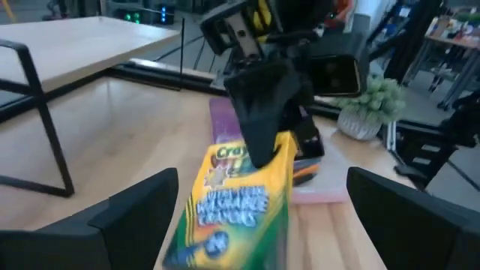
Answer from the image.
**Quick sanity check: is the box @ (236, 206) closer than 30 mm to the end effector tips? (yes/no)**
No

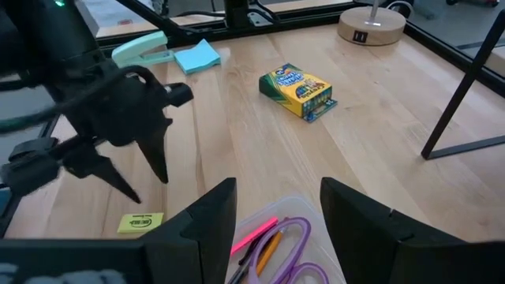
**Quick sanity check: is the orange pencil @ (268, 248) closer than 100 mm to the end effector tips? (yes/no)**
No

